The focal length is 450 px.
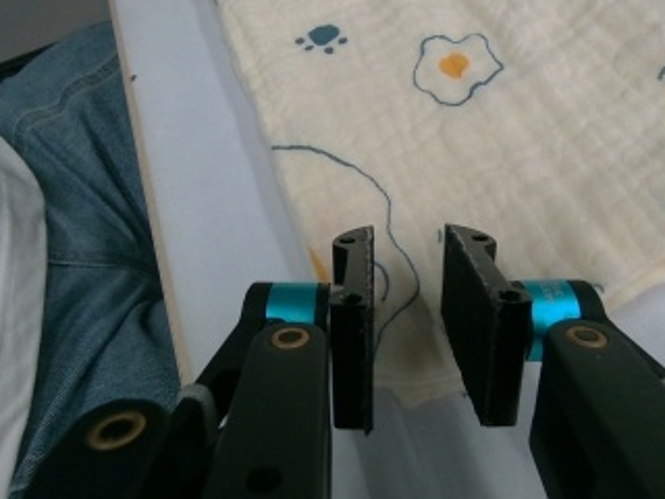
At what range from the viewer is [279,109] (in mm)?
155

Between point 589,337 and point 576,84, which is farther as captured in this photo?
point 576,84

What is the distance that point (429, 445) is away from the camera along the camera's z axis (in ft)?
0.319

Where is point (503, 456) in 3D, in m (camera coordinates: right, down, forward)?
(0.036, 0.043, 0.092)

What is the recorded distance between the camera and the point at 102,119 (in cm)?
30.7

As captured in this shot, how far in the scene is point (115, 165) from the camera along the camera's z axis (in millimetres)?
306

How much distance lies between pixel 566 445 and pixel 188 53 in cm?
18.4

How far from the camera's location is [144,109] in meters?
0.173

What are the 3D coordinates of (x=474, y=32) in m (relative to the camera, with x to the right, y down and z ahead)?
(0.048, -0.073, 0.148)

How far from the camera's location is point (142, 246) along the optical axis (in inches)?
11.57

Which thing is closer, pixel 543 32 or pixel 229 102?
pixel 543 32

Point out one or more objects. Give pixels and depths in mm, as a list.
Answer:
- cloth [547, 136]: 124 mm

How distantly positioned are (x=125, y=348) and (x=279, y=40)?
0.549 ft

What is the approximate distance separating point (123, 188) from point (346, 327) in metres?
0.277

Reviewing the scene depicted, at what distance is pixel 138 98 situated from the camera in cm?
17.7

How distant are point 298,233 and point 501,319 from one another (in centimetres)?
7.3

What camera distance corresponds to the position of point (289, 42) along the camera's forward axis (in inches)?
6.65

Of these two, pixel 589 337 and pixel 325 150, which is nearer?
pixel 589 337
